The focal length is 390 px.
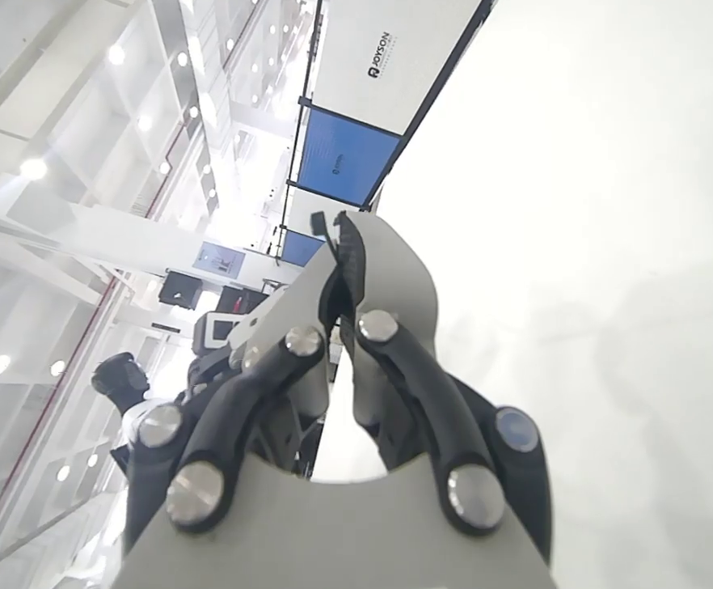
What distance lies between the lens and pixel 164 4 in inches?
222.46

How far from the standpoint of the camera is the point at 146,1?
5339 mm

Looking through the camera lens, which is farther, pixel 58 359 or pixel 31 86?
pixel 58 359

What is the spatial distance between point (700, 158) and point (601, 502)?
12.9 centimetres

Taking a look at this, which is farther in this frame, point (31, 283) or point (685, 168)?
point (31, 283)

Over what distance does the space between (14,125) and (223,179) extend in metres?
2.991

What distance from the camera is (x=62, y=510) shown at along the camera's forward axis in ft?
21.784

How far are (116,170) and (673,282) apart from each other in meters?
7.648

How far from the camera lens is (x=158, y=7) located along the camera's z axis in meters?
5.603

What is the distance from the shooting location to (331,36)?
230.6 centimetres

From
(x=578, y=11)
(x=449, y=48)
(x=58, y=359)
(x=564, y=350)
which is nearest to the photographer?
(x=564, y=350)

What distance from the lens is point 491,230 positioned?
0.259 m

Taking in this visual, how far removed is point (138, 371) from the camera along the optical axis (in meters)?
1.734

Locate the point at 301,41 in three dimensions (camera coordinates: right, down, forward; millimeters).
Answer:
(-1107, -5283, 6874)

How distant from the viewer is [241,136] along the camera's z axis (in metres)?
6.664

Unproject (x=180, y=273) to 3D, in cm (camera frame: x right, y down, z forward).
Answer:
(-271.2, -36.4, 561.5)

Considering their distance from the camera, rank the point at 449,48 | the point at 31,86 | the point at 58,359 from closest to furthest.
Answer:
the point at 449,48 < the point at 31,86 < the point at 58,359

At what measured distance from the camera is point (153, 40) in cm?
572.1

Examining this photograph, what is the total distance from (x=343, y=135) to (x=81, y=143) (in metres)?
4.835

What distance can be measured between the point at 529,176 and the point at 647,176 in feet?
0.279

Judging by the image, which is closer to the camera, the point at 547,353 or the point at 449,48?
the point at 547,353

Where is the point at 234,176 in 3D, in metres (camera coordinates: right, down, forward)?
(-2.273, -2.284, 6.645)

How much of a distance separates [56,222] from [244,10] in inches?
220.01
